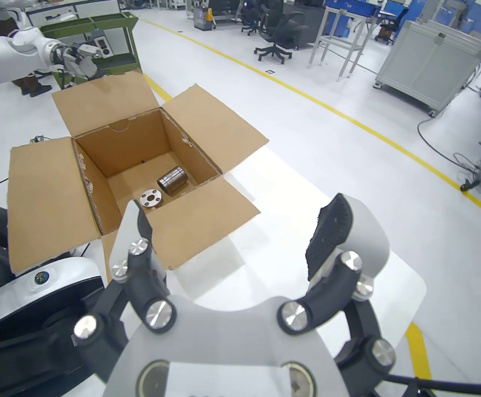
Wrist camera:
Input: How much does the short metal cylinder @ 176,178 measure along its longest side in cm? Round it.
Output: ~8 cm
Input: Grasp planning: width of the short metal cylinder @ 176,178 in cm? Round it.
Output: ~5 cm
